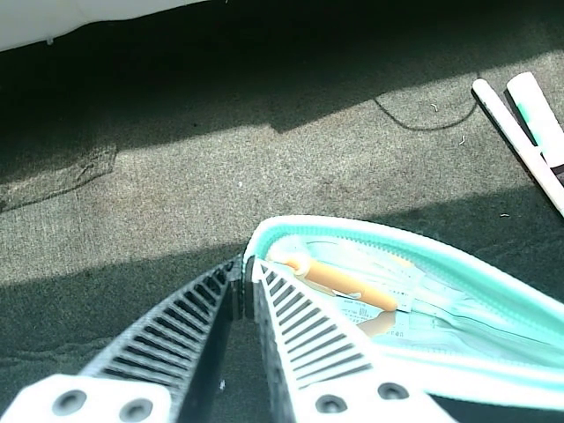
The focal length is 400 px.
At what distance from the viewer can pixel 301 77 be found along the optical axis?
25.6 cm

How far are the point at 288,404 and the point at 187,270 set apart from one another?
189mm

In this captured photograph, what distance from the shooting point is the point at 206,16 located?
0.254m

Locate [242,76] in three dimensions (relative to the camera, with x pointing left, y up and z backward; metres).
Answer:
(0.019, 0.082, -0.257)

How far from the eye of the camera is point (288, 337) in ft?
0.321

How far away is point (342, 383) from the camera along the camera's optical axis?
0.079 m

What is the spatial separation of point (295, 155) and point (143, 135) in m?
0.099

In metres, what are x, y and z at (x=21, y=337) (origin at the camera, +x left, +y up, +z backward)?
(0.157, -0.083, -0.250)

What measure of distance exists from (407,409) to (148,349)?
0.181 ft

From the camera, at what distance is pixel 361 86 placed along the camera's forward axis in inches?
10.08

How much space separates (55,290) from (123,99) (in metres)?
0.129

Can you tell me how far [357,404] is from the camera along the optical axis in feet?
0.242

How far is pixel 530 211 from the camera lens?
257 mm

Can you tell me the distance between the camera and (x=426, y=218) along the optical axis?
0.848ft

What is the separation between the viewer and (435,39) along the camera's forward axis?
253 mm

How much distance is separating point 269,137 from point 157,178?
0.077m

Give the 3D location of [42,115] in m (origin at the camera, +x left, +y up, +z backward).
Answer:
(0.149, 0.058, -0.261)

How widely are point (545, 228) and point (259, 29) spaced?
0.222 meters
